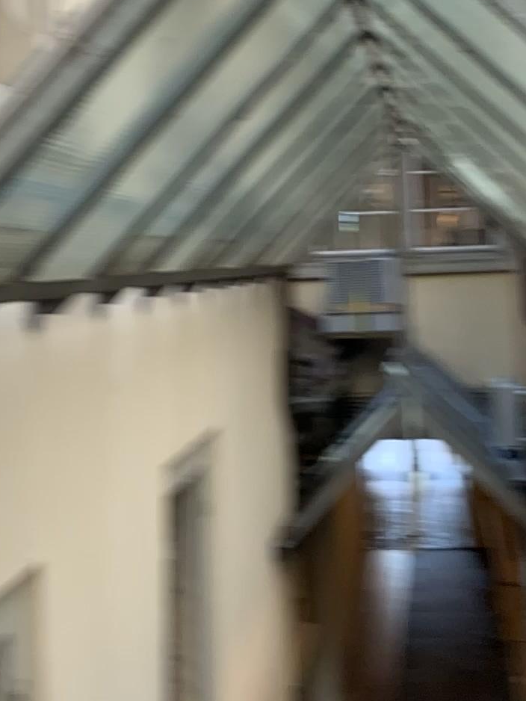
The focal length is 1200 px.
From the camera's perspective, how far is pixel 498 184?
3.66 m

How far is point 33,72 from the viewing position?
2.19m

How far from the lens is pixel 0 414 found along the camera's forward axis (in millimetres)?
3200

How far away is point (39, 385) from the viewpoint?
351 centimetres

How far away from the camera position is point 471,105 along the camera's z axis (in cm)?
318

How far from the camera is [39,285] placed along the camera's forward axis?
2942 mm

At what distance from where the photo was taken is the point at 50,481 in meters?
3.62

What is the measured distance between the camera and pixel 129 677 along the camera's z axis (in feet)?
13.4
